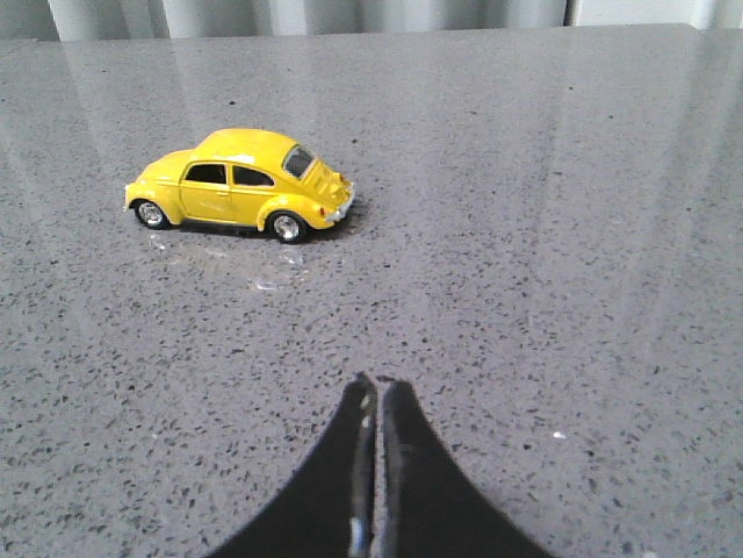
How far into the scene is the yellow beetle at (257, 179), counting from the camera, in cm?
25.6cm
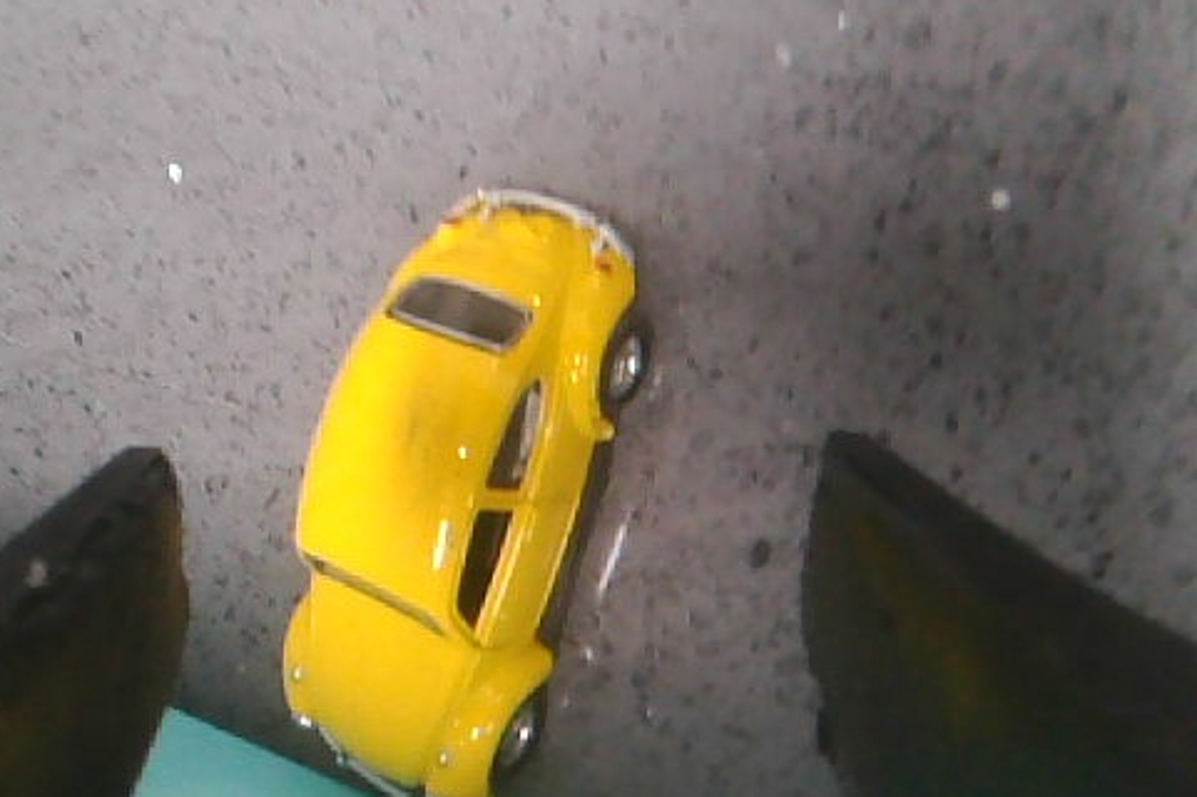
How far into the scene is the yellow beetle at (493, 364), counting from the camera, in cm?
20.1cm
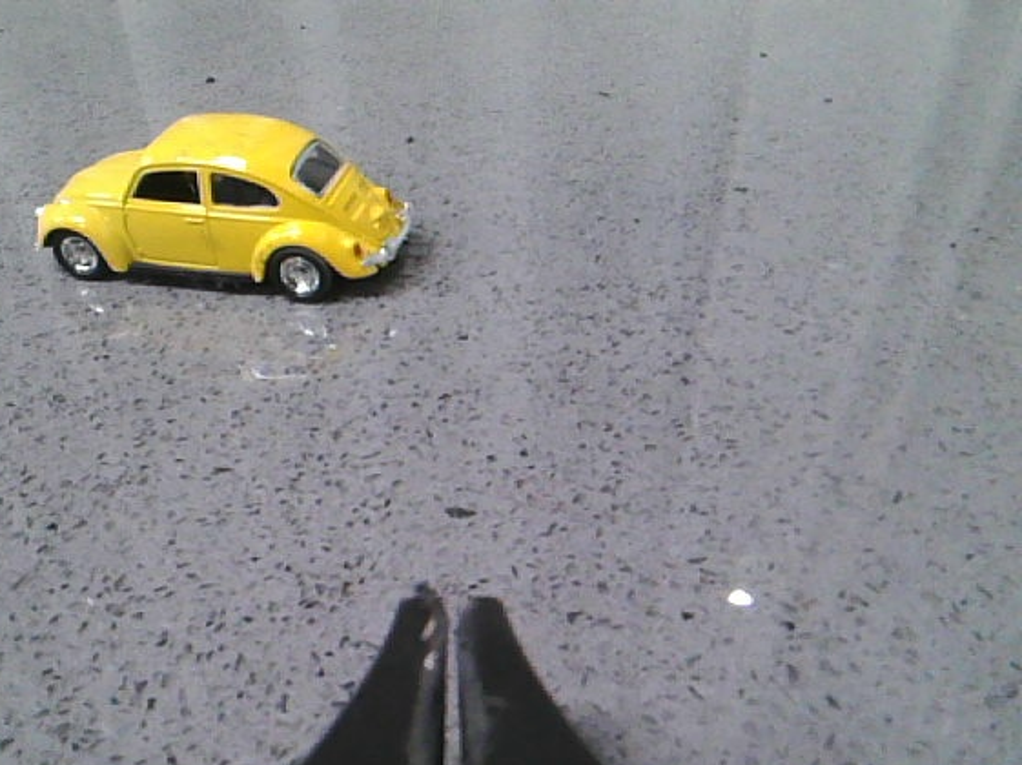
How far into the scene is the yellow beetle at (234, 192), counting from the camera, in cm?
24.8cm
